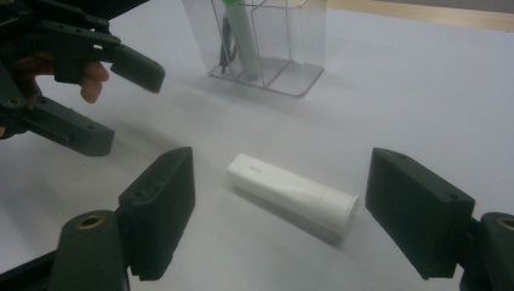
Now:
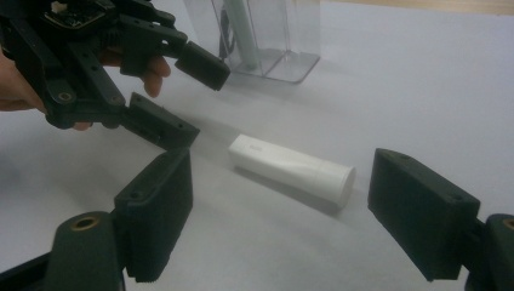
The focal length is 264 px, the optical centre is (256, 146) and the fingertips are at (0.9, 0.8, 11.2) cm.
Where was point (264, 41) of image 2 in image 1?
[267, 50]
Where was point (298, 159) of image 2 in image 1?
[300, 184]
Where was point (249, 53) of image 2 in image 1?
[250, 63]
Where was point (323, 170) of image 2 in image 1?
[326, 198]
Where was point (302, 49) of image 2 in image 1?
[306, 59]
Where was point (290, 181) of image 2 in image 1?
[291, 207]
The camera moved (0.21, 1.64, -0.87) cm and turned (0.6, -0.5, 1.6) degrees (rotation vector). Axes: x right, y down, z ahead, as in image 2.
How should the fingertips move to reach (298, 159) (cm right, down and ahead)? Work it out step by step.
Same point in image 1: (300, 184)
Lens distortion: small
Corrected for the turn = (300, 184) rotated by (-0.6, 0.5, -1.6) degrees = (304, 186)
Parallax in y = 186 − 159 = 27 px
Pixels from centre = 186 − 146 = 40 px
Depth = (focal length × move down − pixels from centre × move ahead) / parallax = (264 × 1.64 − 40 × (-0.87)) / 27 = (432.96 − (-34.8)) / 27 = 467.76 / 27 = 17.3 cm
Right of the camera = (x − centre x) × depth / focal length = (298 − 256) × 17.3 / 264 = 2.8 cm
Down from the camera = (y − centre y) × depth / focal length = (159 − 146) × 17.3 / 264 = 0.9 cm
Offset = (right, down, depth) − fingertips = (2.8, 0.9, 17.3) − (0.9, 0.8, 11.2) = (1.9, 0.1, 6.1) cm
If I closed now, would that point be between the fingertips? no
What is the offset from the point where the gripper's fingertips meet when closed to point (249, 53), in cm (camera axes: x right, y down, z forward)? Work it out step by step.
Same point in image 1: (250, 63)
Lens distortion: small
Corrected for the turn = (250, 63) rotated by (-0.6, 0.5, -1.6) degrees = (250, 66)
Parallax in y = 66 − 53 = 13 px
Pixels from centre = 66 − 146 = -80 px
Depth = (focal length × move down − pixels from centre × move ahead) / parallax = (264 × 1.64 − (-80) × (-0.87)) / 13 = (432.96 − 69.6) / 13 = 363.36 / 13 = 28.0 cm
Right of the camera = (x − centre x) × depth / focal length = (249 − 256) × 28.0 / 264 = -0.7 cm
Down from the camera = (y − centre y) × depth / focal length = (53 − 146) × 28.0 / 264 = -9.9 cm
Offset = (right, down, depth) − fingertips = (-0.7, -9.9, 28.0) − (0.9, 0.8, 11.2) = (-1.6, -10.7, 16.8) cm
If I closed now, would that point be between the fingertips? no
